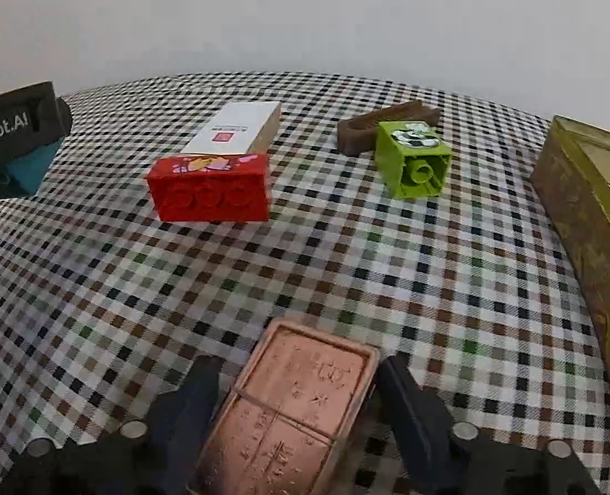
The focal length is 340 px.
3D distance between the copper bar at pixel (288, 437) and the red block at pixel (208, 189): 123 mm
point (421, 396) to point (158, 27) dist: 458 mm
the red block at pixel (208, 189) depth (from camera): 168 mm
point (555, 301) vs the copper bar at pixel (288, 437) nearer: the copper bar at pixel (288, 437)
